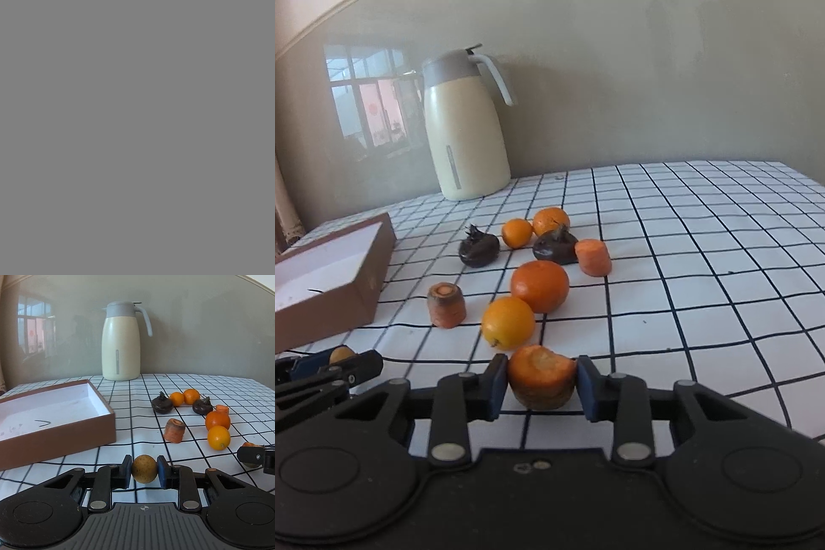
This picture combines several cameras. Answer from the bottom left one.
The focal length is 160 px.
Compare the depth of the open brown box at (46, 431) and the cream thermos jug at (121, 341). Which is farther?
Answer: cream thermos jug
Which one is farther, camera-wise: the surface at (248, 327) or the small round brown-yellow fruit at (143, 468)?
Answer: surface at (248, 327)
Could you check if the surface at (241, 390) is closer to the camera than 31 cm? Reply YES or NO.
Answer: NO
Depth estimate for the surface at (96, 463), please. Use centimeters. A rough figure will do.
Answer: 19
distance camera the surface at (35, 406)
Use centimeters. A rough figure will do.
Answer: 33
